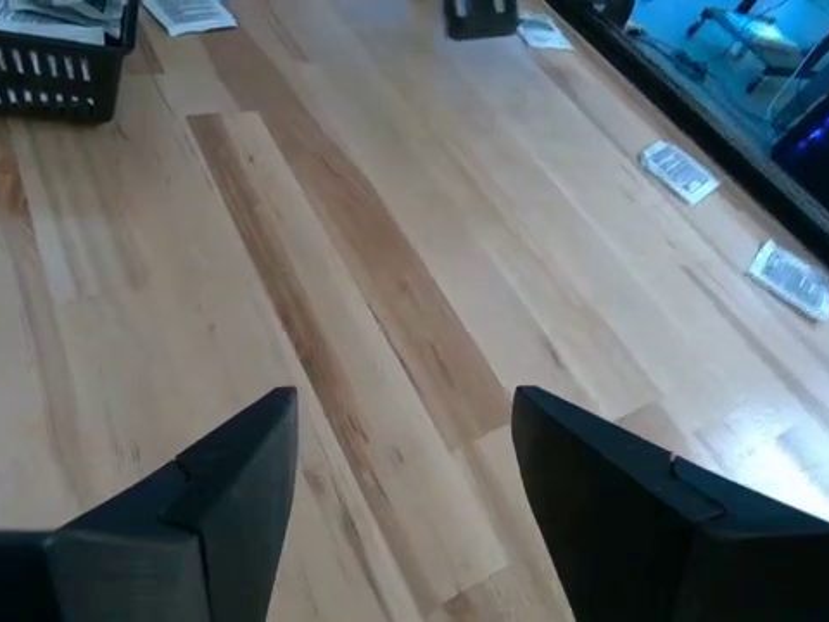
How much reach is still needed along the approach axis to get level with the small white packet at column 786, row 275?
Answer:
277 millimeters.
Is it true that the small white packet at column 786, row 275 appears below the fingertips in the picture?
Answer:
No.
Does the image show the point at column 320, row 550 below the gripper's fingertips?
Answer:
Yes.
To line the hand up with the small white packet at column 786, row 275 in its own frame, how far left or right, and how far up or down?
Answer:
Right: 285 millimeters and down: 58 millimeters.
